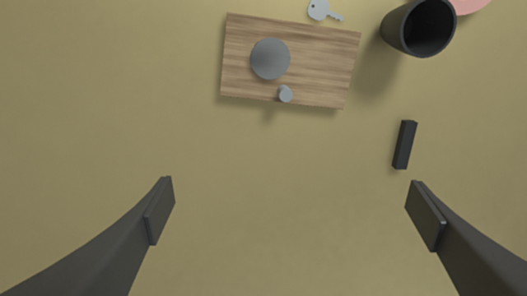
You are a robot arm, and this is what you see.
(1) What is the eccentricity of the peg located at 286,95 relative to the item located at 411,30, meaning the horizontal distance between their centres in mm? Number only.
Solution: 169
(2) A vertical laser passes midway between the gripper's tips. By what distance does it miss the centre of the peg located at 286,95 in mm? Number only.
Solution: 42
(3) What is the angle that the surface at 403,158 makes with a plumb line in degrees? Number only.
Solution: 89
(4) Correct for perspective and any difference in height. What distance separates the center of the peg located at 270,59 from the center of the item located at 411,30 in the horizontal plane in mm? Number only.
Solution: 171
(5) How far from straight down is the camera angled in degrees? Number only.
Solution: 22
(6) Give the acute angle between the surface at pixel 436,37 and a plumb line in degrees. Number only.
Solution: 6
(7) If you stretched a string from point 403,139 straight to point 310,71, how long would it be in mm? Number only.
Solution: 175
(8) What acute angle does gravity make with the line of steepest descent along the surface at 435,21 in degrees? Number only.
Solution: 7
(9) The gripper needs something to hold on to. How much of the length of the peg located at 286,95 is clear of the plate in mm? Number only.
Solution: 26
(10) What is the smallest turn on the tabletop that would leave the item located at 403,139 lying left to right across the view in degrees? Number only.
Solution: 87
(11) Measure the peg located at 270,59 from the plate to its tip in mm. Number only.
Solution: 6
